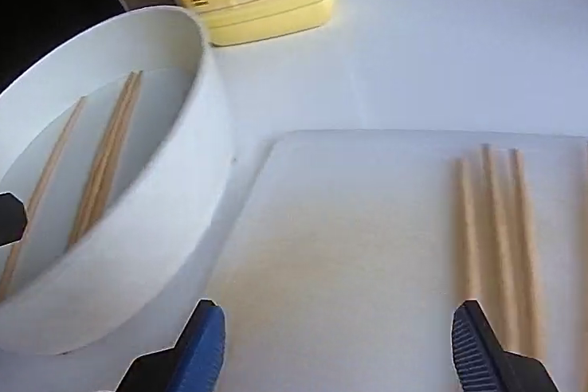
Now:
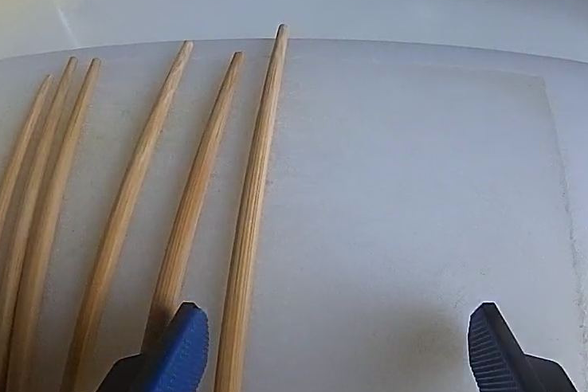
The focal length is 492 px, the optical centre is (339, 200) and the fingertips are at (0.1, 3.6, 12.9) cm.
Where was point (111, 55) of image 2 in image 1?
[514, 144]
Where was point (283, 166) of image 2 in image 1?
out of view
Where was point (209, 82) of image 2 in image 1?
out of view
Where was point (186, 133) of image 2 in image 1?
out of view
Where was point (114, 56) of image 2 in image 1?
[519, 146]
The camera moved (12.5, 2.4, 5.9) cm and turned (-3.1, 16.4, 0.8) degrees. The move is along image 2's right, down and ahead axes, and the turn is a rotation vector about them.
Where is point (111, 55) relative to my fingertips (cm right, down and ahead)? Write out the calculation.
In image 1: (514, 144)
Lens distortion: too large to triangulate
Estimated depth ≈ 20.5 cm
Right of the camera ≈ -10.6 cm
Down from the camera ≈ -6.8 cm
Offset = (right, down, depth) − fingertips = (-10.6, -6.8, 20.5) − (0.1, 3.6, 12.9) = (-10.7, -10.4, 7.6) cm
Between the fingers? no
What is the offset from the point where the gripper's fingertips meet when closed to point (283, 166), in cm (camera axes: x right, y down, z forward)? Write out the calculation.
In image 1: out of view, so can't triangulate
Estimated depth ≈ 16.1 cm
Right of the camera = (x − centre x) × depth / focal length = (283 − 339) × 16.1 / 492 = -1.8 cm
Down from the camera = (y − centre y) × depth / focal length = (166 − 200) × 16.1 / 492 = -1.1 cm
Offset = (right, down, depth) − fingertips = (-1.8, -1.1, 16.1) − (0.1, 3.6, 12.9) = (-1.9, -4.7, 3.2) cm
Between the fingers? no
